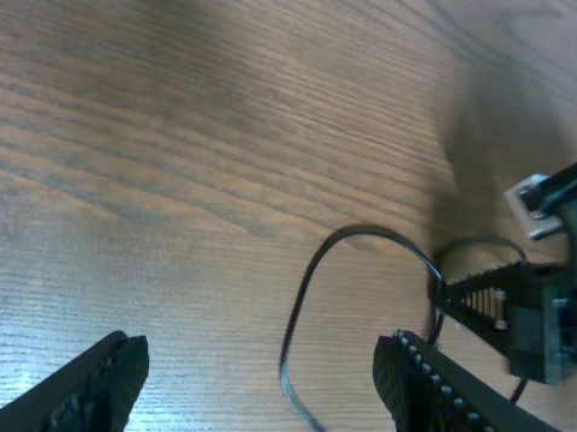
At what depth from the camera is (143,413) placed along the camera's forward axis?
24.1 centimetres

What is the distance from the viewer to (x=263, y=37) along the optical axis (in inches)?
11.15

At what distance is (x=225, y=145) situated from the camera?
268 millimetres

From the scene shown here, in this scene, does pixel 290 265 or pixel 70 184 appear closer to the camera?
pixel 70 184

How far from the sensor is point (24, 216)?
213 mm

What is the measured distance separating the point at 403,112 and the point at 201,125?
178 mm

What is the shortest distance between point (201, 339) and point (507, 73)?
38.6 cm

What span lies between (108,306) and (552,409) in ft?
1.500

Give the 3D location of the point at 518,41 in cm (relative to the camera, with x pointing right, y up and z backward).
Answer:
(23.4, 17.9, -41.1)

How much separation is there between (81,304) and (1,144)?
0.102m

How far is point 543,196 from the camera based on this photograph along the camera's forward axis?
266 mm

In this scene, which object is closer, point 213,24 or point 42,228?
point 42,228

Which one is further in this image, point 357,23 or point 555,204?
point 357,23

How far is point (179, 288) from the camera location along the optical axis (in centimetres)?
25.2

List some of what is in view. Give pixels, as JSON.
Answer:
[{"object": "black cable", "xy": [297, 305]}]

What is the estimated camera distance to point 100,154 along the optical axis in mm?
232

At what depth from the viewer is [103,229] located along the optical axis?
0.762 feet

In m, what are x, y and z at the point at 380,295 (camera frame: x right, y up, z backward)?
(0.075, -0.066, -0.326)
